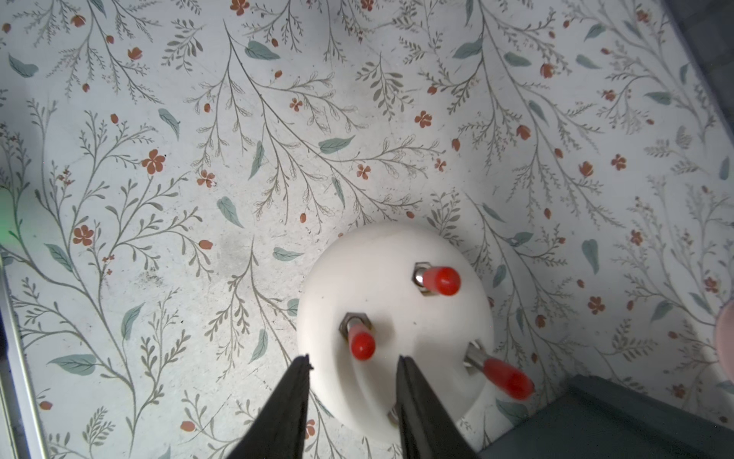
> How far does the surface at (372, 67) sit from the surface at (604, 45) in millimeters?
The surface at (604, 45) and the surface at (372, 67) are 267 millimeters apart.
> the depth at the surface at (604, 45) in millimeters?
Along the camera's viewing axis, the surface at (604, 45) is 288 millimeters out.
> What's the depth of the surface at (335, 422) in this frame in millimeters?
From the lens, the surface at (335, 422) is about 212 millimeters away.
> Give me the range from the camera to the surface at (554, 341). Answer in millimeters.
From the viewpoint of this photo, the surface at (554, 341) is 240 millimeters away.
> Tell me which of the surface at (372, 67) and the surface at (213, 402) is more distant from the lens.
Between the surface at (213, 402) and the surface at (372, 67), the one that lies farther from the camera is the surface at (372, 67).
